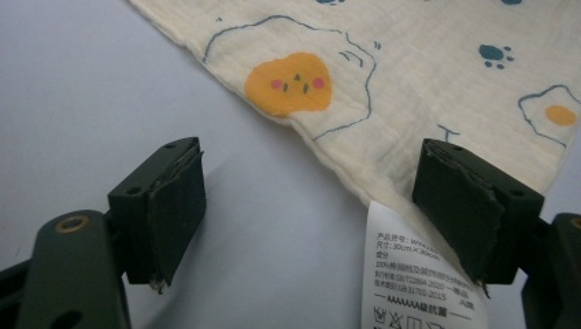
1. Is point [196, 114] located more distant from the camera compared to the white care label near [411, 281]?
yes
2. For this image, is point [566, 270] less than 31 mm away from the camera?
no
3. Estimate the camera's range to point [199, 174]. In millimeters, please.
87
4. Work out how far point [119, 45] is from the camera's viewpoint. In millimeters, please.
137
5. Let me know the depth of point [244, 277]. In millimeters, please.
92
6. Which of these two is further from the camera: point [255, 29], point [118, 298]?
point [255, 29]
